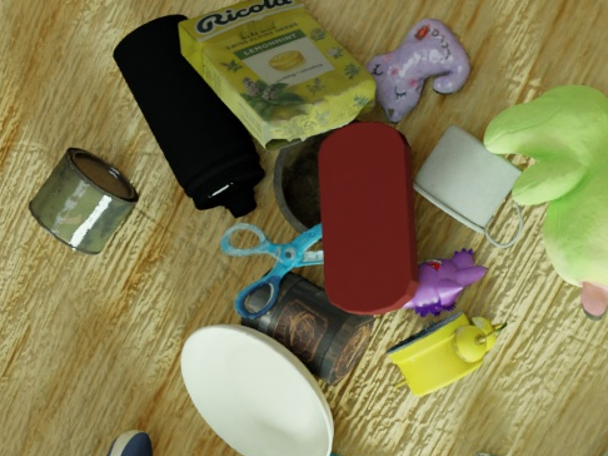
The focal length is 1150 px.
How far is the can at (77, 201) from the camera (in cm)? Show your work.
Edges: (110, 164), (57, 239)
Physical span parallel to the image plane ~ 9.6 cm
Span in the image = sqrt((110 - 57)**2 + (239 - 164)**2) = 92 px
Distance from the camera = focal length * physical span / span in the image = 1150 * 9.6 / 92 = 120.0 cm
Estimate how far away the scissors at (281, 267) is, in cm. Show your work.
Edges: (221, 250), (322, 250)
Physical span parallel to the image plane ~ 9.7 cm
Span in the image = 322 - 221 = 101 px
Distance from the camera = focal length * physical span / span in the image = 1150 * 9.7 / 101 = 110.4 cm
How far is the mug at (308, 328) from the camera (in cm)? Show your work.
Edges: (279, 286), (366, 349)
Physical span parallel to the image plane ~ 10.6 cm
Span in the image = sqrt((366 - 279)**2 + (349 - 286)**2) = 107 px
Distance from the camera = focal length * physical span / span in the image = 1150 * 10.6 / 107 = 113.9 cm
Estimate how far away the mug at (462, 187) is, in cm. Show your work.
Edges: (422, 163), (522, 235)
Physical span parallel to the image plane ~ 11.3 cm
Span in the image = sqrt((522 - 422)**2 + (235 - 163)**2) = 123 px
Distance from the camera = focal length * physical span / span in the image = 1150 * 11.3 / 123 = 105.7 cm
